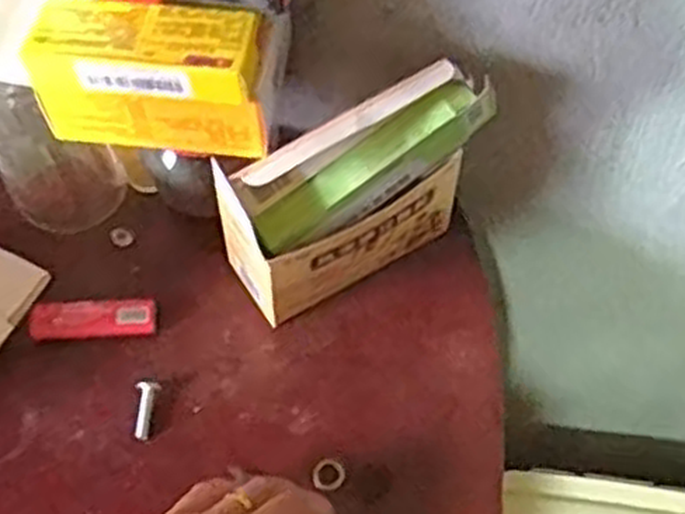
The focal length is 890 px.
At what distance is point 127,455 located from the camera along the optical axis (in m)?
0.529

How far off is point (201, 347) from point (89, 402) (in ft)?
0.245

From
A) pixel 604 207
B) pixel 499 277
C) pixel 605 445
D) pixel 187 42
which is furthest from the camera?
pixel 605 445

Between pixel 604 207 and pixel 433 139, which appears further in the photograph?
pixel 604 207

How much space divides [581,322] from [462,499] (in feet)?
1.110

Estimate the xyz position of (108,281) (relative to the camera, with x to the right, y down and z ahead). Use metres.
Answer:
(-0.155, 0.016, 0.595)

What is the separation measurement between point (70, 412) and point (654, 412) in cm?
65.5

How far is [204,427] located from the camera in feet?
1.776

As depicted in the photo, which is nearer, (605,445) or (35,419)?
(35,419)

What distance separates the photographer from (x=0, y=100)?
50.9 centimetres

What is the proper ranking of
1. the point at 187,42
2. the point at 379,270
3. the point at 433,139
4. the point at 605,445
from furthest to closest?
the point at 605,445 → the point at 379,270 → the point at 433,139 → the point at 187,42

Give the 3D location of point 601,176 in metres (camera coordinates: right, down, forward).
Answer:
(0.182, -0.057, 0.620)

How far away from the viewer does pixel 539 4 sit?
495 mm

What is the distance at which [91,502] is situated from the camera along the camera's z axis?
51.7 cm

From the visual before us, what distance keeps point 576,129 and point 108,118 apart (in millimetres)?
296

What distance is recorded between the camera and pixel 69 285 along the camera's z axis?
1.950 ft

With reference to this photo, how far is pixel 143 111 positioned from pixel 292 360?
18.5 cm

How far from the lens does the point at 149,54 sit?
436 millimetres

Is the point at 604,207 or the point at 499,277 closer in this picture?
the point at 604,207

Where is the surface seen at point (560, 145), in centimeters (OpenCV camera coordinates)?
(14.7, -7.5, 59.4)

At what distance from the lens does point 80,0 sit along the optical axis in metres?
0.453

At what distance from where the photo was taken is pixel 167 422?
1.775 ft

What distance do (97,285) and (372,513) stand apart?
234 mm
